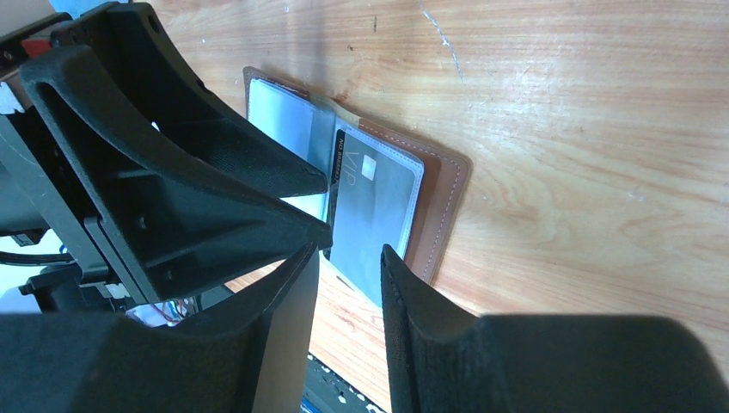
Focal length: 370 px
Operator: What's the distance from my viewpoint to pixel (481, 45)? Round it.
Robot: about 14 centimeters
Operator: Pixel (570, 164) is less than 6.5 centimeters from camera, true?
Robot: no
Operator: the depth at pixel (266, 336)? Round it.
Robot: about 7 centimeters
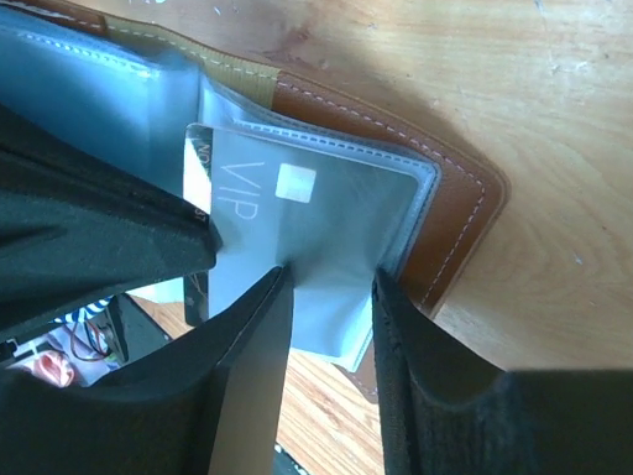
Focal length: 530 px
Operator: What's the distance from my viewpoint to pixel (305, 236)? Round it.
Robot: about 14 centimeters
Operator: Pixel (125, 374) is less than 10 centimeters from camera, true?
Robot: yes
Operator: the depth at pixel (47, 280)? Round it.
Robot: about 14 centimeters
